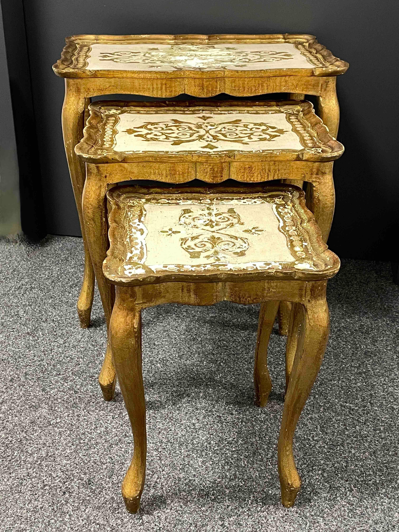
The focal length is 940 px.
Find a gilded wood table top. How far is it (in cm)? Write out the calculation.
Location: (195, 57)
Edge pixels: (61, 57), (346, 63)
Size in pixels = sqrt((346 - 61)^2 + (63 - 57)^2) = 285 px
True size ≈ 53.3 cm
Depth = focal length * true size / size in pixels = 940 * 53.3 / 285 = 175.8 cm
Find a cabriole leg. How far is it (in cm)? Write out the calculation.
Location: (78, 181)
Edge pixels: (66, 79), (87, 326)
Size in pixels = sqrt((87 - 66)^2 + (326 - 79)^2) = 248 px
True size ≈ 46.7 cm
Depth = focal length * true size / size in pixels = 940 * 46.7 / 248 = 177.0 cm
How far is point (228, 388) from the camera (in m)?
1.770
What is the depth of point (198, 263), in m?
1.379
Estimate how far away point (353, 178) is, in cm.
212.1
